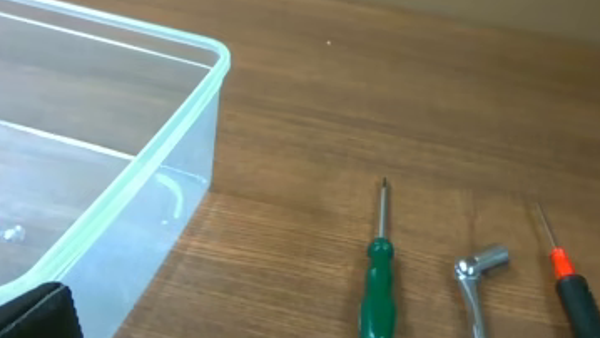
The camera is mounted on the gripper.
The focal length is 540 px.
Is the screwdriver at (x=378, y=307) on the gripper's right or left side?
Right.
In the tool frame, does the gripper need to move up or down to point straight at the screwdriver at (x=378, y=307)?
Down.
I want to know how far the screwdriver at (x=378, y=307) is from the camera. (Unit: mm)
Roughly 278 millimetres.
